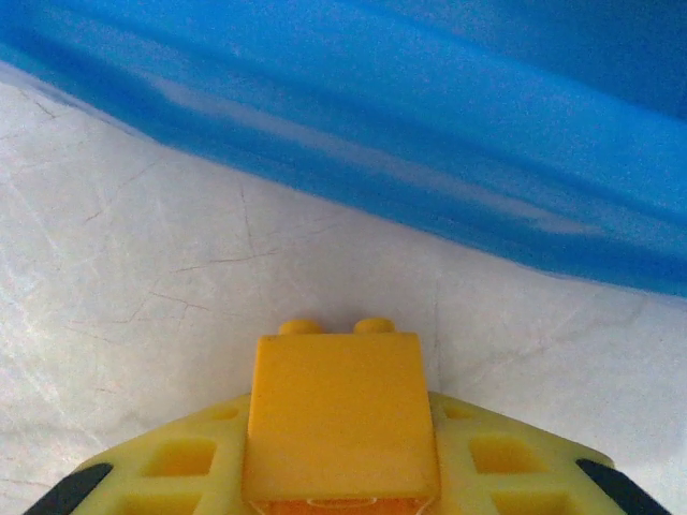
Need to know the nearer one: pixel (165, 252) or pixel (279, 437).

Pixel (279, 437)

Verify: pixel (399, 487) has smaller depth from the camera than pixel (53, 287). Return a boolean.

True

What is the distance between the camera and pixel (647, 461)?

100 millimeters

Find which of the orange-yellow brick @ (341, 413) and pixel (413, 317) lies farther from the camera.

Pixel (413, 317)

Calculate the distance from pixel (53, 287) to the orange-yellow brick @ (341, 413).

68 millimeters

